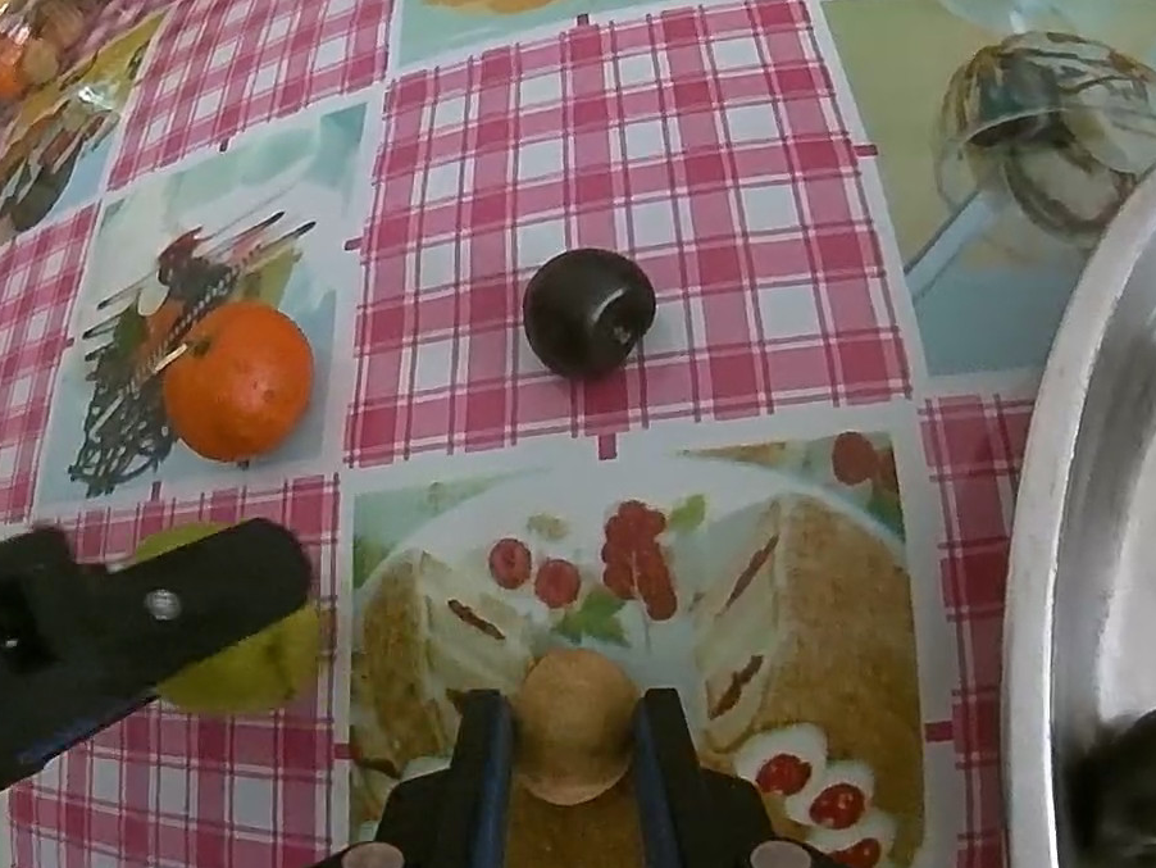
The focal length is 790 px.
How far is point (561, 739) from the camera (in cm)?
12.2
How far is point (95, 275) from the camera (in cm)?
23.0
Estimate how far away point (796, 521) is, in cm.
14.2
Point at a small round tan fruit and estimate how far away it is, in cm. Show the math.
Pixel: (577, 704)
Endpoints: (560, 805), (581, 649)
Size in pixels = √((581 − 560)² + (805 − 649)²) = 157 px
Actual size ≈ 2.7 cm
Depth = focal length × actual size ÷ size in pixels = 790 × 2.7 ÷ 157 = 13.6 cm
